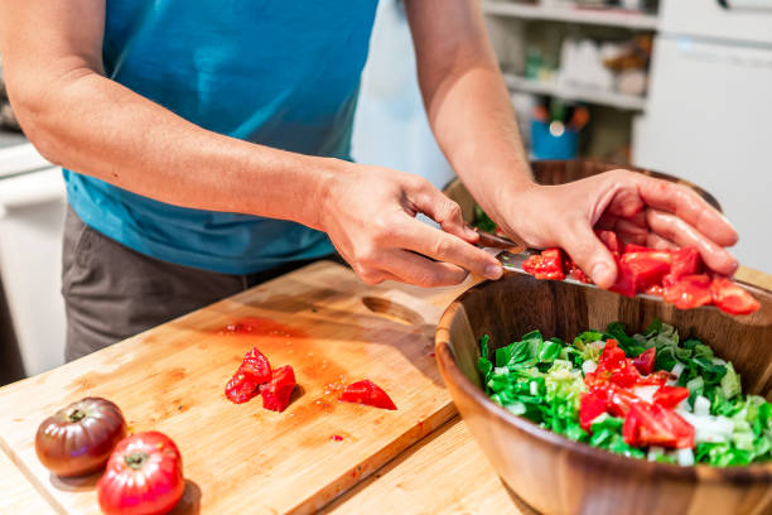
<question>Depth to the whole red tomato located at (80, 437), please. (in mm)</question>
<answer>838 mm</answer>
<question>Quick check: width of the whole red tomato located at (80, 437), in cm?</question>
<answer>7.5 cm</answer>
